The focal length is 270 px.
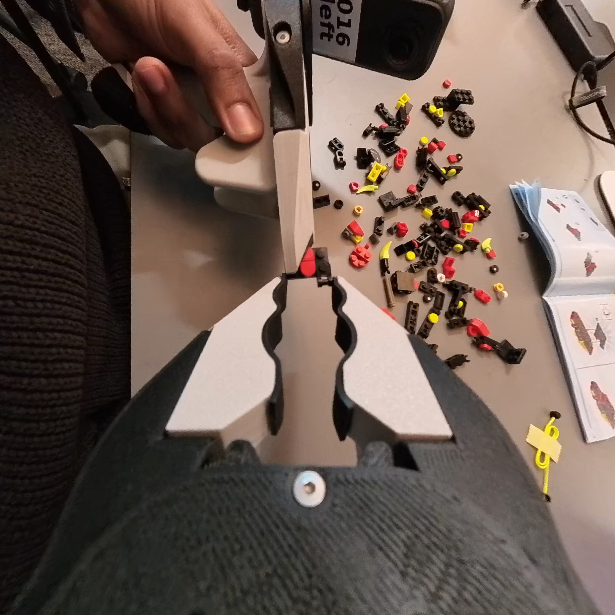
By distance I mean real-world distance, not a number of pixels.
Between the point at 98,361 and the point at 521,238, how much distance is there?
38.4 cm

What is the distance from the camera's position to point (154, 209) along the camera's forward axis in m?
0.199

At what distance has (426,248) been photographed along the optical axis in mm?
244

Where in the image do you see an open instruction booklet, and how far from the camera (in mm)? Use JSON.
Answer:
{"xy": [588, 311], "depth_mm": 271}

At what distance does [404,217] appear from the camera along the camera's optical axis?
250 millimetres

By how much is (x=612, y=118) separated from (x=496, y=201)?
29.4 cm

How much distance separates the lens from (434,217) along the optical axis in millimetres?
255

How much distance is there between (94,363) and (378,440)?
0.180 meters

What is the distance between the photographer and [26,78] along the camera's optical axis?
15.8 cm

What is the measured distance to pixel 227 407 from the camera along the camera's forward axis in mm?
69

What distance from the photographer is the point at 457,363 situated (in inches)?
8.65

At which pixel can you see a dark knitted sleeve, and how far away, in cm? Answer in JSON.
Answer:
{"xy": [41, 293], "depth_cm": 12.7}

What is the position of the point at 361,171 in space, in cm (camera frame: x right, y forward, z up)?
(5.2, 25.1, 12.9)

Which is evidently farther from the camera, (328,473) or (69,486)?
(69,486)

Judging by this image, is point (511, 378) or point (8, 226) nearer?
point (8, 226)

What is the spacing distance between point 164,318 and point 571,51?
0.631 meters

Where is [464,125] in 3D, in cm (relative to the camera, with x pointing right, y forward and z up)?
(17.5, 29.3, 20.3)

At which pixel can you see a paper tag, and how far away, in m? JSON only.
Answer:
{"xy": [546, 443], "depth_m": 0.227}

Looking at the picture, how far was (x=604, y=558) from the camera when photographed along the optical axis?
0.719ft

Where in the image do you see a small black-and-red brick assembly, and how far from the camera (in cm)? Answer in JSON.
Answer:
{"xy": [318, 262], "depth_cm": 14.2}

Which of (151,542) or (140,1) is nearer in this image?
(151,542)
